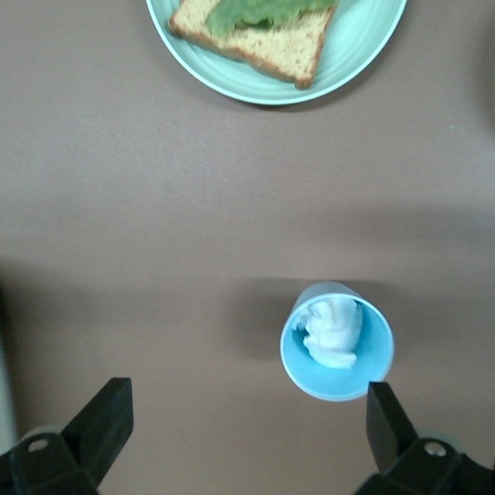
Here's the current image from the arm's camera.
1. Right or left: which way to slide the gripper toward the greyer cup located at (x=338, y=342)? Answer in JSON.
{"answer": "right"}
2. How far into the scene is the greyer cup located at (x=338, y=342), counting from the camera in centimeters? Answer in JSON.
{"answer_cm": 31.5}
